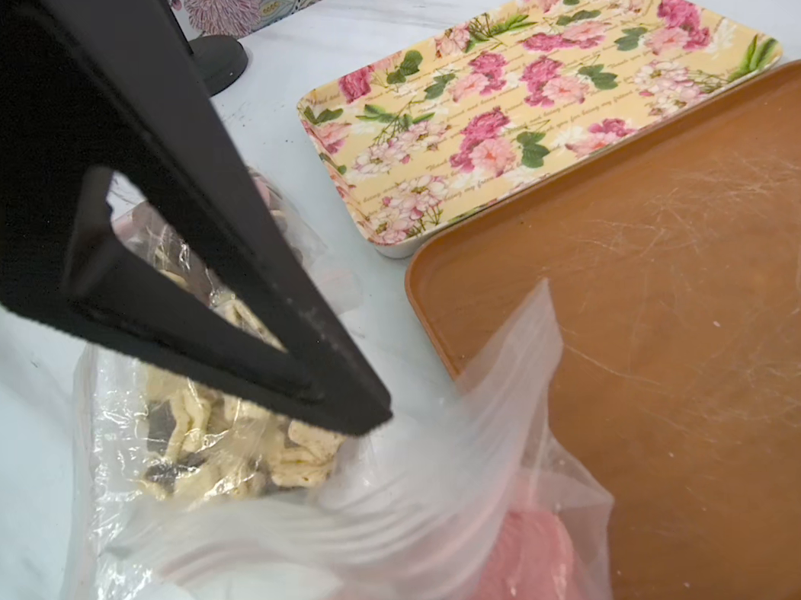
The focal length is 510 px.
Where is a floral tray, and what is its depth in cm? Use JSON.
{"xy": [532, 103], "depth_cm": 37.3}
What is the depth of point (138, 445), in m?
0.239
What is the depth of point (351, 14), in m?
0.544
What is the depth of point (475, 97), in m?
0.393
